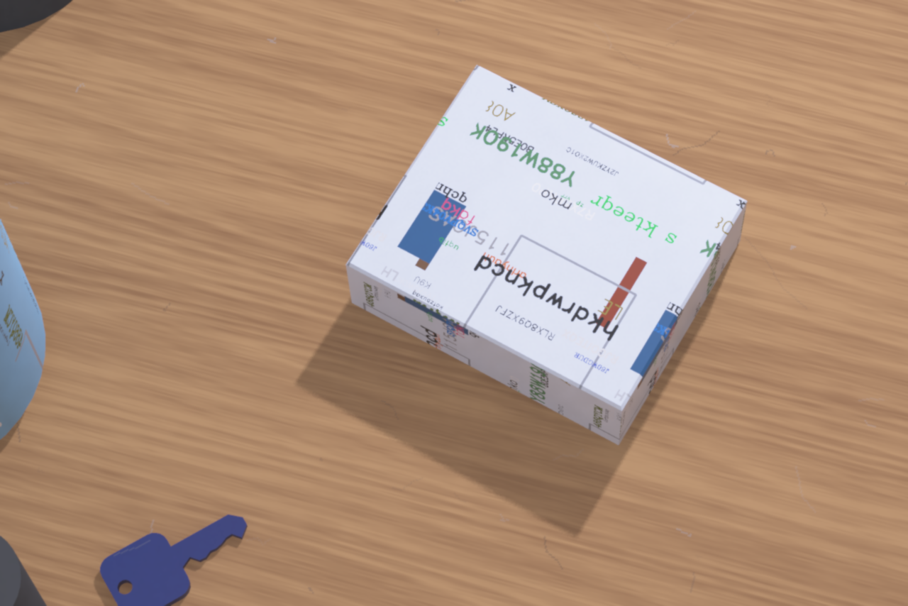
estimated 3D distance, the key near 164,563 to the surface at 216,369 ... 5.8 cm
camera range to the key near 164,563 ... 68.9 cm
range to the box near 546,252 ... 69.5 cm
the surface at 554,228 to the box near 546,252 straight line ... 0.8 cm
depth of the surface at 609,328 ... 68.6 cm
